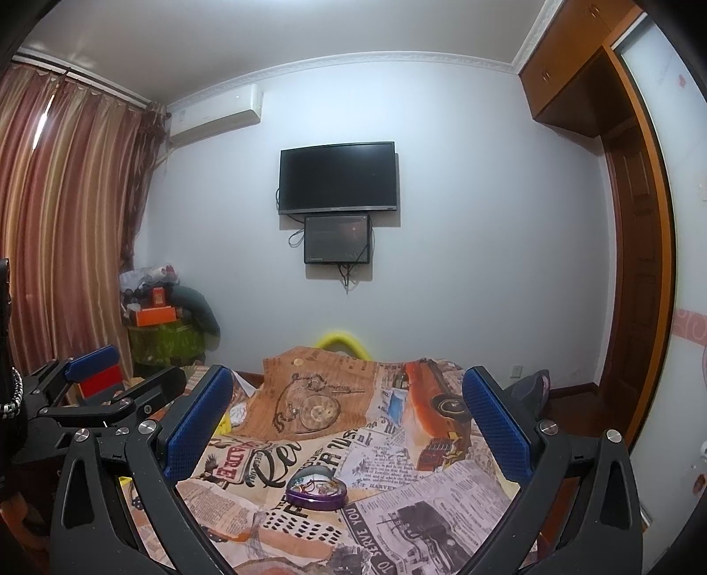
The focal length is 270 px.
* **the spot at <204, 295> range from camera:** 1.9 meters.
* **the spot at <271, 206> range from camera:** 1.7 meters.
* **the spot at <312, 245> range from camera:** 1.6 meters.
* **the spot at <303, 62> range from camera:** 1.5 meters.
